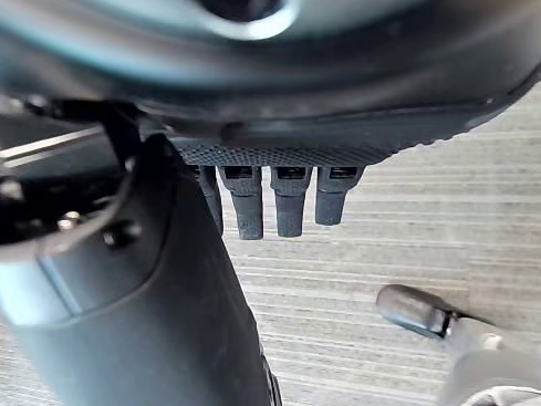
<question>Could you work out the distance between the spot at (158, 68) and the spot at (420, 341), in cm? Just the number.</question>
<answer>71.1</answer>
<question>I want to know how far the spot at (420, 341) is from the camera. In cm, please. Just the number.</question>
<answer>62.8</answer>
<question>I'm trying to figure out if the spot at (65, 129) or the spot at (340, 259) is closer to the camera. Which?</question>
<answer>spot at (65, 129)</answer>
